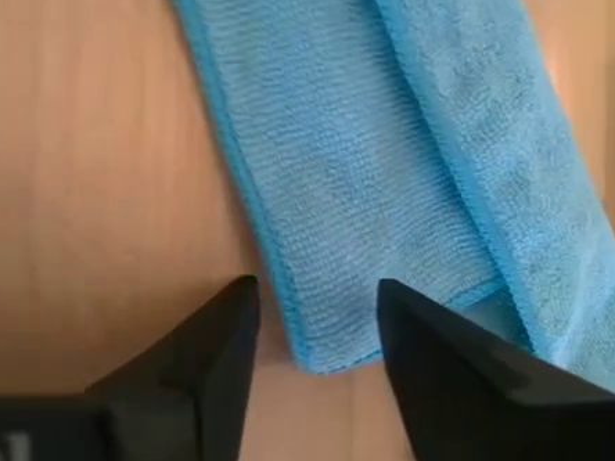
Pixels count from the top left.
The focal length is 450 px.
Camera-to-surface at <117, 303> range, in inches? No need to be exact. 3
For this image, determine the depth of the surface at <317, 283>. (Unit: inches) No need to be exact. 4
Is the surface at <471, 368> nearer to the point the photo was taken from than the surface at <165, 39>? Yep.
Where along the depth axis is the surface at <457, 386>, counting from the camera, in inches? No need to be exact. 3
Tell me the distance from the viewpoint to the surface at <288, 169>. (Unit: inches) No need to be exact. 4
Depth reading at the surface at <389, 144>, in inches? No need to be exact. 5
The surface at <117, 303> to the surface at <288, 169>, how far, in inches? No need to be exact. 2
